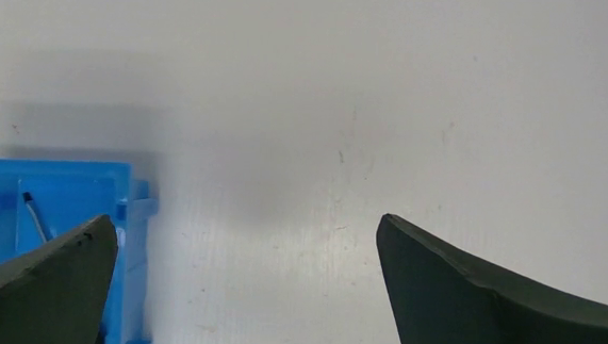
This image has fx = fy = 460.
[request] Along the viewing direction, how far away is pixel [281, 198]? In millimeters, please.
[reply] ~442 mm
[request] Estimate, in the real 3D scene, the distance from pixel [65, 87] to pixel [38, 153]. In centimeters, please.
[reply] ~6.9 cm
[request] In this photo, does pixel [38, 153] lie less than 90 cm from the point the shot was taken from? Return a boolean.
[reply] true
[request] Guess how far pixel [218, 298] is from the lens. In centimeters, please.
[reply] ~43.5 cm
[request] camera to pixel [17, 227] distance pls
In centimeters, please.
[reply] ~41.3 cm
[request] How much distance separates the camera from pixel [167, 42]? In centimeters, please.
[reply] ~43.5 cm
